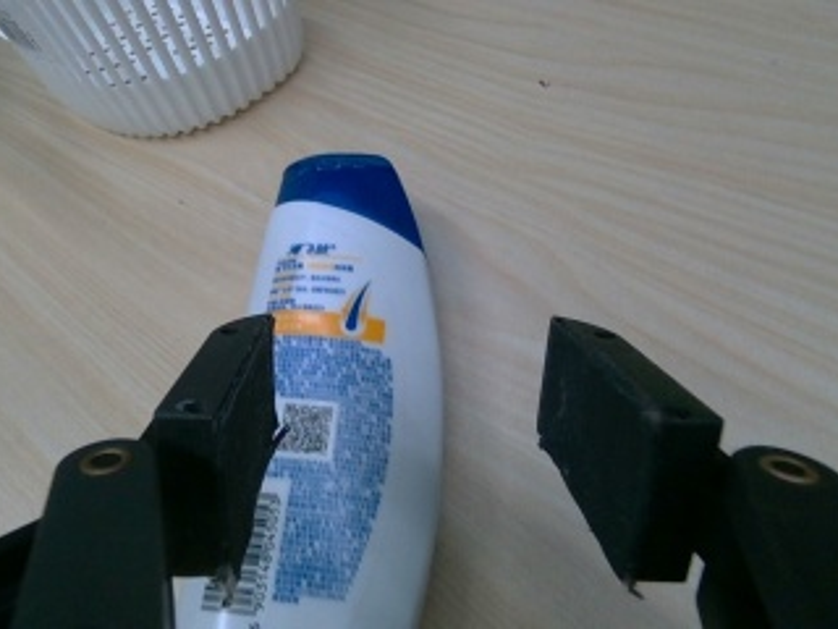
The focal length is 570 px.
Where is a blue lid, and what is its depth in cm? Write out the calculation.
Position in the image: (352, 182)
Endpoints: (289, 167), (409, 204)
Apparent size = √((409 − 289)² + (204 − 167)²) = 126 px
Actual size ≈ 4.4 cm
Distance from the camera = focal length × actual size / apparent size = 570 × 4.4 / 126 = 19.9 cm
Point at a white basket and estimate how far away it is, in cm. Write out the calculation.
Position in the image: (155, 66)
Endpoints: (35, 68), (291, 68)
Apparent size = 291 − 35 = 256 px
Actual size ≈ 11.1 cm
Distance from the camera = focal length × actual size / apparent size = 570 × 11.1 / 256 = 24.7 cm
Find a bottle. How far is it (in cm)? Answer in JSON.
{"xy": [336, 567], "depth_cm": 12.4}
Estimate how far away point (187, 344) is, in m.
0.20
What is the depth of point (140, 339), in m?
0.21
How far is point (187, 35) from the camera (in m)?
0.22
